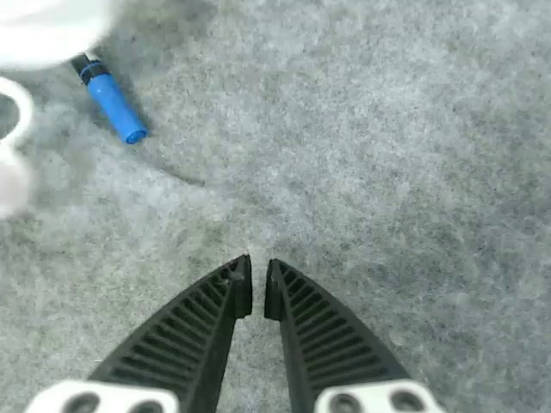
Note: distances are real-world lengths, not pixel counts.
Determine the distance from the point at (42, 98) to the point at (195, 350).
119mm
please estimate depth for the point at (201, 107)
147mm
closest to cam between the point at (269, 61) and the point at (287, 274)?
The point at (287, 274)
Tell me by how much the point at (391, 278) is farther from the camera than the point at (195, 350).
51mm
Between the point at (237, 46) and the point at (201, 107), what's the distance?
27mm
